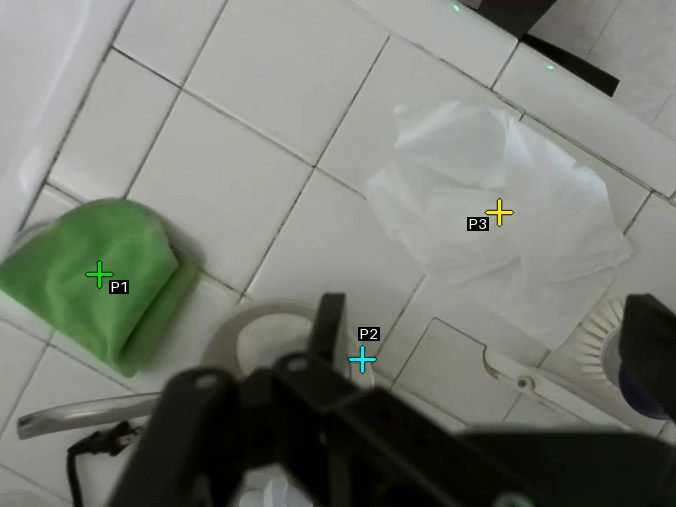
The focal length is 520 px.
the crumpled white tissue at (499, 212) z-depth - 337 mm
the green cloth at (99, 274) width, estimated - 115 mm
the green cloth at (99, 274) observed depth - 372 mm
